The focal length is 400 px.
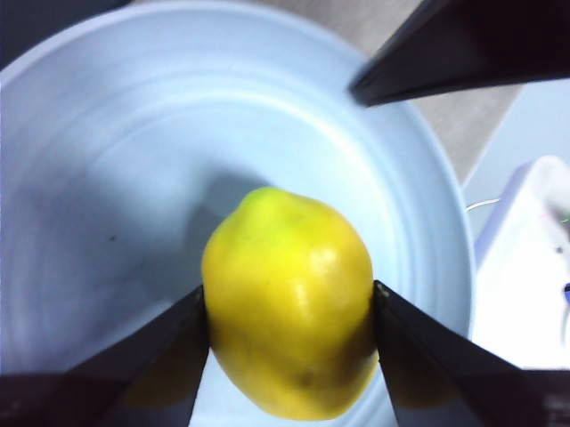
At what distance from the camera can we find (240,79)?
0.560 ft

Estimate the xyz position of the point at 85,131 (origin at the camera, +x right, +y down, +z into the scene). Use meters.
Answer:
(-0.077, -0.031, 0.152)

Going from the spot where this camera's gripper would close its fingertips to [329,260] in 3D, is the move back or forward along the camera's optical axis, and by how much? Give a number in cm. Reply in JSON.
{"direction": "back", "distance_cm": 2.4}

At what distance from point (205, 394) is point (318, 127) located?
0.474 feet

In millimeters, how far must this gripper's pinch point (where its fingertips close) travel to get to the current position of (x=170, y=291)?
77

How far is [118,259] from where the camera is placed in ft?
0.560

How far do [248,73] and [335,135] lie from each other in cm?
4.9

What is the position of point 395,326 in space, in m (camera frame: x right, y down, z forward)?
(0.027, 0.029, 0.105)

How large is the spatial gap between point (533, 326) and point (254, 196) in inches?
11.95

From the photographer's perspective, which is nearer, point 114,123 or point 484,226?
point 114,123

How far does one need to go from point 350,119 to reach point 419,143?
34mm

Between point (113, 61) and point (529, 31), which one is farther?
point (113, 61)

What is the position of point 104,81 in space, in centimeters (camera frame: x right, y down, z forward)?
(-6.7, -4.8, 14.6)

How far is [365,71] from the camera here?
0.116 m

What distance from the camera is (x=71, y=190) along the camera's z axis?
0.155m

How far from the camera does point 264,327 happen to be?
0.106 metres

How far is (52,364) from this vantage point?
15.1 centimetres

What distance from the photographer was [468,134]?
35.6 cm

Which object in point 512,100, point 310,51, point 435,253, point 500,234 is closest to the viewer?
point 310,51

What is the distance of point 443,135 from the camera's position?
0.345m

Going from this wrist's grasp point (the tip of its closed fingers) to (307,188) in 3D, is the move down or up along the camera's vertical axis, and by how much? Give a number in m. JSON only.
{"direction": "up", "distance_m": 0.039}

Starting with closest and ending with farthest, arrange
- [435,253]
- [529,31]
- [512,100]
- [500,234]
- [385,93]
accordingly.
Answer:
[529,31], [385,93], [435,253], [500,234], [512,100]

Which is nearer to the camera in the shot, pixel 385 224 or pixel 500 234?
pixel 385 224

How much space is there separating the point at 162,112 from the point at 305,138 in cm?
6.4

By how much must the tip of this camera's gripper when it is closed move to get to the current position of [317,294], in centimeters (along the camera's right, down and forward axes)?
(0.7, -0.6, -2.8)

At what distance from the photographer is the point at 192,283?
0.189 metres

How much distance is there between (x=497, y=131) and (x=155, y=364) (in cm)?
37.2
